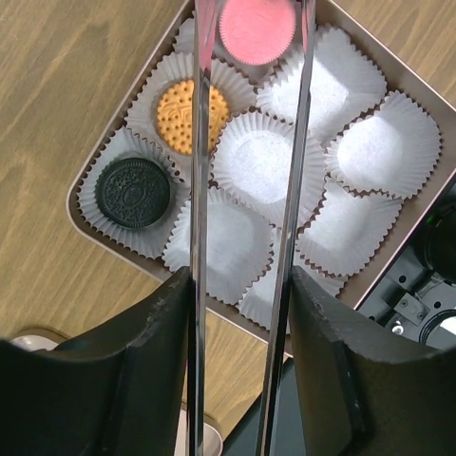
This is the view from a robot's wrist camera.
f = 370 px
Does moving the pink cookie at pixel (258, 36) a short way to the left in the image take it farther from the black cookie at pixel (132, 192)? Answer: no
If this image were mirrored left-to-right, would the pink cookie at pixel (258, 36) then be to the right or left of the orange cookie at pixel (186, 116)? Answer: left
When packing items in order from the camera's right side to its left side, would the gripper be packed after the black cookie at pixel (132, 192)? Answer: no
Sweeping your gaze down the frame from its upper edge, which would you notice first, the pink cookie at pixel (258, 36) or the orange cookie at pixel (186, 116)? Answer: the pink cookie
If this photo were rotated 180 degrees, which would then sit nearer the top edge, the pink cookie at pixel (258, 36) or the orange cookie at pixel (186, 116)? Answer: the orange cookie
